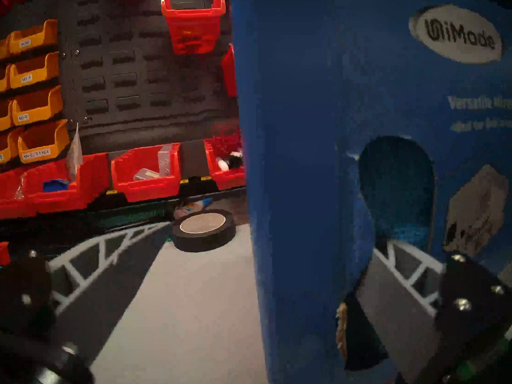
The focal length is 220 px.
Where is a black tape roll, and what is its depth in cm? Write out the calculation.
Position in the image: (204, 230)
Opposite edges: (173, 238), (234, 223)
Size in the image = sqrt((234 - 173)^2 + (238 - 223)^2) = 63 px
Actual size: about 10.3 cm
Depth = focal length * actual size / size in the image = 220 * 10.3 / 63 = 36.0 cm
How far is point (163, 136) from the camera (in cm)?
50.9
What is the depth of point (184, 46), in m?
0.424
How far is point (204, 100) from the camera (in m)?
0.516
